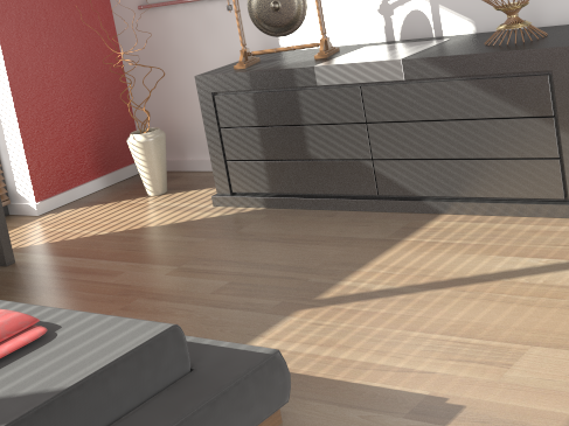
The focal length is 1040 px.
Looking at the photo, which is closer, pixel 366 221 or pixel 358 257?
pixel 358 257

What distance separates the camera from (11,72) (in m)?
4.99

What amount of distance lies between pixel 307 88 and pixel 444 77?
0.62 meters

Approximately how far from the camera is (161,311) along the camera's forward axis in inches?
138

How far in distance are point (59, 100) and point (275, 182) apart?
1410 millimetres

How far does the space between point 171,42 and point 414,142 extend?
1809 mm

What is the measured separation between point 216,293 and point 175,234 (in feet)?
2.83

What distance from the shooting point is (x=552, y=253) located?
345 centimetres

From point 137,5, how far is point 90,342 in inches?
129

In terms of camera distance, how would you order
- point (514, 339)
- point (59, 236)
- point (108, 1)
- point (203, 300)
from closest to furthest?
point (514, 339) < point (203, 300) < point (59, 236) < point (108, 1)

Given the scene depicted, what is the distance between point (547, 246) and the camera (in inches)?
138

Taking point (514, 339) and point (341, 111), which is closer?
point (514, 339)

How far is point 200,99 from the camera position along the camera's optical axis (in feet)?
15.1

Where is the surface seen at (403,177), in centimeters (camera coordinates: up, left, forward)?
(14, -46, 412)

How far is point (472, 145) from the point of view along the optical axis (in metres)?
3.90

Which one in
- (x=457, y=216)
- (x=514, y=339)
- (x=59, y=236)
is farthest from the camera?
(x=59, y=236)

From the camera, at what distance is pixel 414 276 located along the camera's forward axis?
3.45m

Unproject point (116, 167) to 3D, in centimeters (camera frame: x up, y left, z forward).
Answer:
(25, 92, 559)

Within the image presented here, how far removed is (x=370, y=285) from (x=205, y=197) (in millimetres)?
1658

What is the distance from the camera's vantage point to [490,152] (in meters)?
3.87

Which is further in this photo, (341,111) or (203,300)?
(341,111)

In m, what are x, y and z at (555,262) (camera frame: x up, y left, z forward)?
(-0.15, -0.84, 3.37)

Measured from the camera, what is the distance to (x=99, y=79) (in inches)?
215
